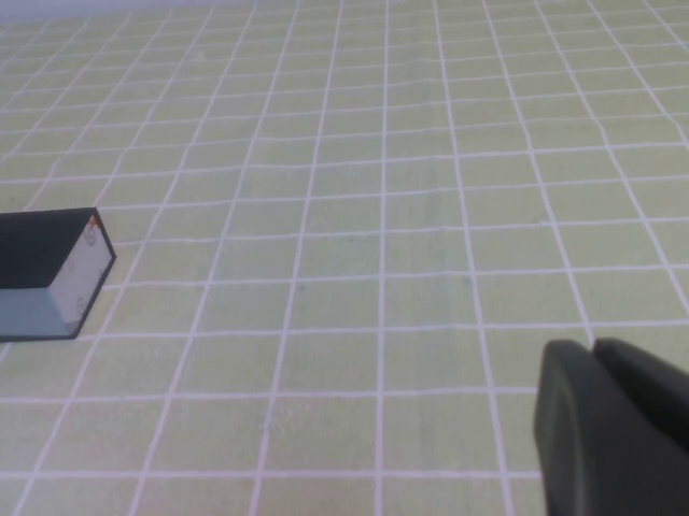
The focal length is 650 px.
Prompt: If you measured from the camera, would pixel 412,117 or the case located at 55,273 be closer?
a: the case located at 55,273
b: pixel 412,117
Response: a

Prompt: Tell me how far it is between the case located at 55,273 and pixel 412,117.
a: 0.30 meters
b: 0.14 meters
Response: a

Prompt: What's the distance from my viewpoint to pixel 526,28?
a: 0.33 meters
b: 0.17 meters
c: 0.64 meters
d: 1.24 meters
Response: c

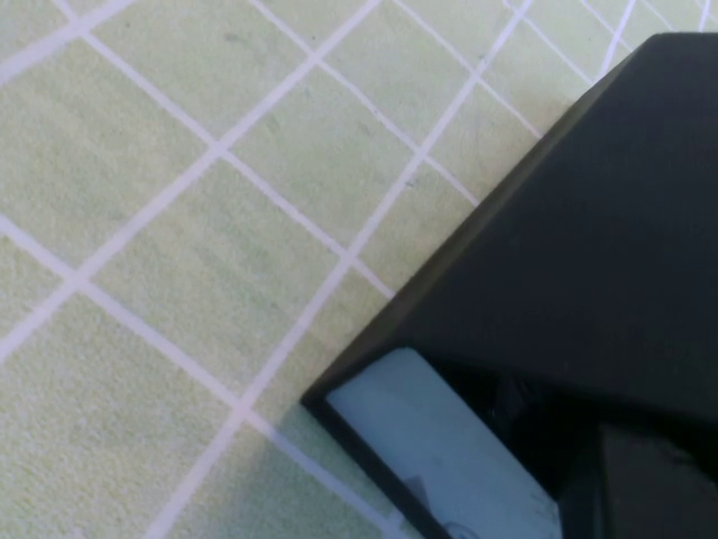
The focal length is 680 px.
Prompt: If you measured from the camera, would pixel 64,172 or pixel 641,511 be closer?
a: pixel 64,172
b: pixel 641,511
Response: b

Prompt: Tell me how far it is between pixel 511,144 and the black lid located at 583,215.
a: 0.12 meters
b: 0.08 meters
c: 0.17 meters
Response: b

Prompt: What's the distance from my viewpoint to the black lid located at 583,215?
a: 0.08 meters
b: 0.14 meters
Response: b

